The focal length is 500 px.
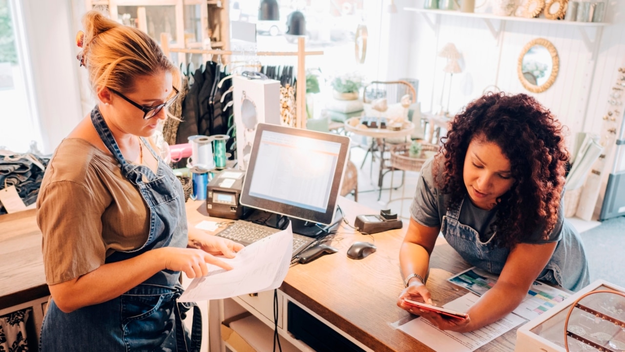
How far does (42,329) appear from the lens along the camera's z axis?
1.39 metres

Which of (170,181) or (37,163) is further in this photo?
(37,163)

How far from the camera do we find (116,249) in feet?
4.01

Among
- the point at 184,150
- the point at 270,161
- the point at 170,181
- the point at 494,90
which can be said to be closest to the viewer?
the point at 170,181

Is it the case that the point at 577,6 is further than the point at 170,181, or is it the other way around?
the point at 577,6

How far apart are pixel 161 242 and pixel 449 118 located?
4.69 m

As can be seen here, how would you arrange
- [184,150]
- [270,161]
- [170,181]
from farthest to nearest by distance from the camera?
[184,150]
[270,161]
[170,181]

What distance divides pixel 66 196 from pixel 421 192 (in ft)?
3.44

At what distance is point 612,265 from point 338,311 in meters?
3.33

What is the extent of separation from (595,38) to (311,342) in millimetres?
4264

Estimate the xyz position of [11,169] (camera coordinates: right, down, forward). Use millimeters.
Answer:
(-1234, -25, 2043)

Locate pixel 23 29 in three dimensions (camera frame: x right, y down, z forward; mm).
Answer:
(-2322, -1176, 4000)

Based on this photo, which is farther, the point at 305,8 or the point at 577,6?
the point at 305,8

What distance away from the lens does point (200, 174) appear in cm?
222

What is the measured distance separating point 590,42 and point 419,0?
8.57 feet

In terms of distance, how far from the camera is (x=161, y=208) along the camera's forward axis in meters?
1.33

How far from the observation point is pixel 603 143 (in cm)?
454

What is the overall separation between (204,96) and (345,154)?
184 cm

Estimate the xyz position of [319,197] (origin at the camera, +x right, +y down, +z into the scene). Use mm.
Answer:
(26, 81, 1845)

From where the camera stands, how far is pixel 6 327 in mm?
1591

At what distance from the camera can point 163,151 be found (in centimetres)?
222

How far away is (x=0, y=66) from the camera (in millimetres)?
4059

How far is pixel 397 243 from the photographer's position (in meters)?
1.85
